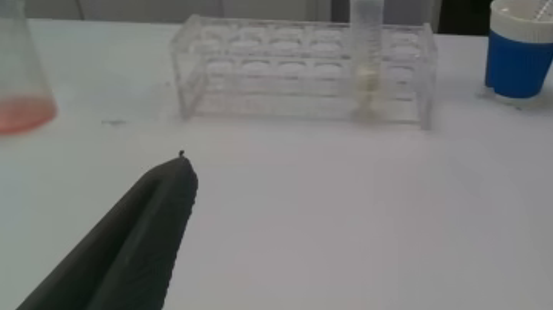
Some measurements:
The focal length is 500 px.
The spot at pixel (89, 198) appears at a camera distance of 40.6 centimetres.
Along the camera's viewing axis, the spot at pixel (77, 143) is 47.5 centimetres out.
The actual distance between the spot at pixel (114, 37) and the spot at pixel (43, 57) is close to 8.7 centimetres.
Comparing the spot at pixel (114, 37) with the spot at pixel (289, 197), the nearer to the camera is the spot at pixel (289, 197).
The nearer to the camera, of the spot at pixel (43, 57) and the spot at pixel (2, 244), is the spot at pixel (2, 244).
The distance separating the spot at pixel (2, 244) and the spot at pixel (289, 197) is roughly 20.4 centimetres.
